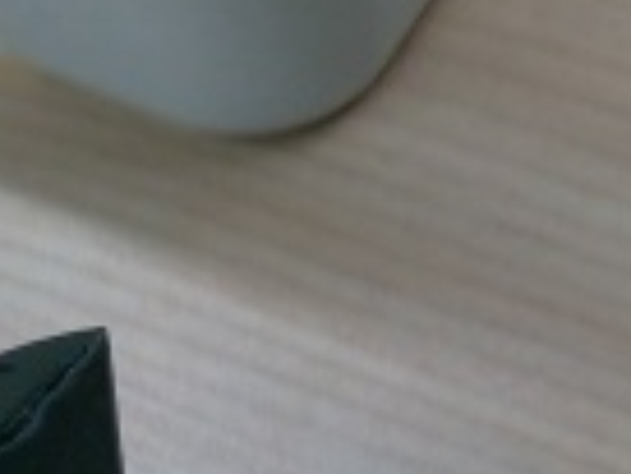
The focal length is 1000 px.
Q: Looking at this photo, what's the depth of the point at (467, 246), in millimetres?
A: 150 mm
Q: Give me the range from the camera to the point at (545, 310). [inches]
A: 5.6 in
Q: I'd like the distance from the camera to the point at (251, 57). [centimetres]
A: 14.4 cm
